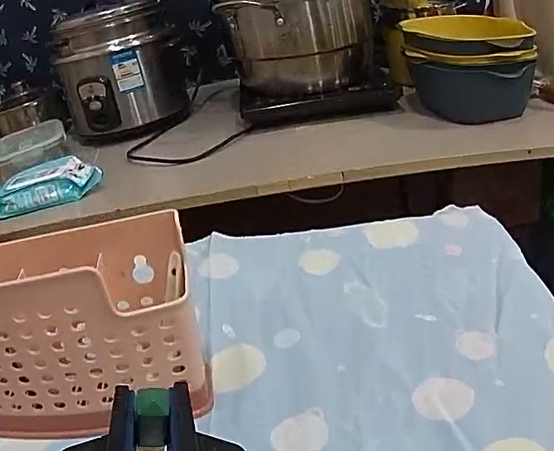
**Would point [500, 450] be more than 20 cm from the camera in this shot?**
yes

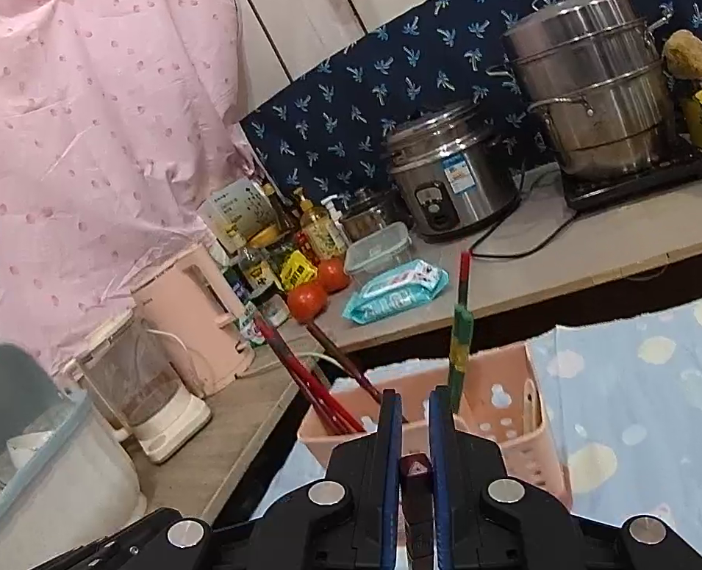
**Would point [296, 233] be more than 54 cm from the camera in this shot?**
yes

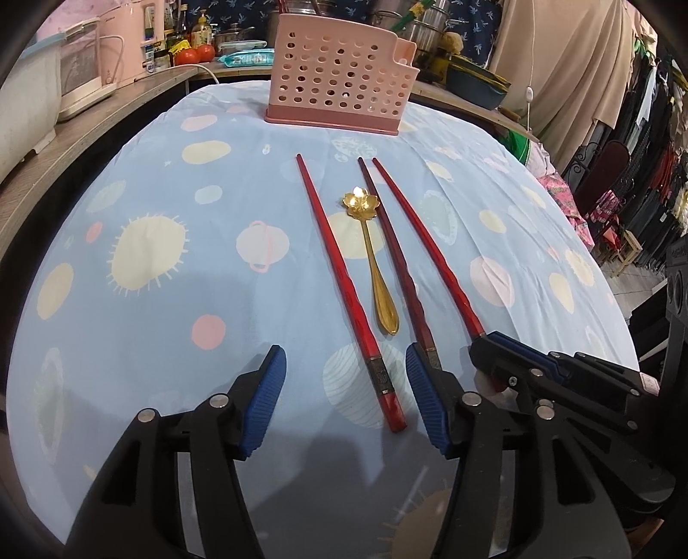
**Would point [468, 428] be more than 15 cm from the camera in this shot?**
no

